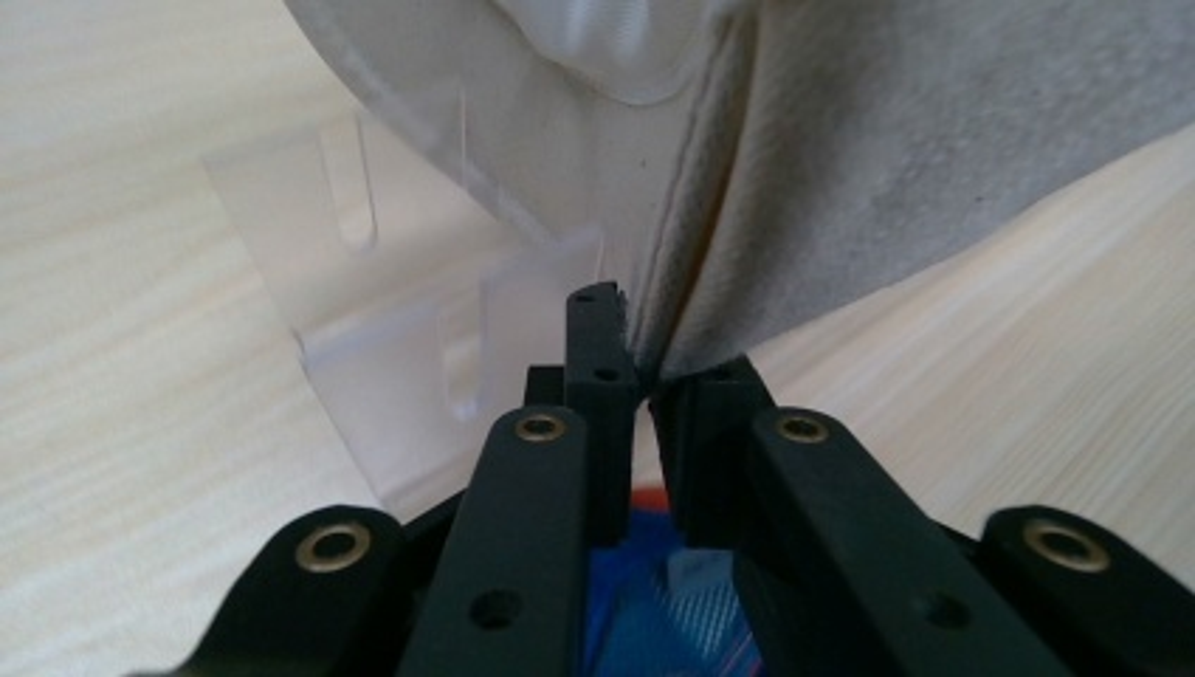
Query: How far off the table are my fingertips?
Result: The tips are 7.4 cm up.
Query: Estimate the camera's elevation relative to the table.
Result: It's 15.8 cm up.
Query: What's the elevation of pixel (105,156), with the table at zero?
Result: It's 0.0 cm up.
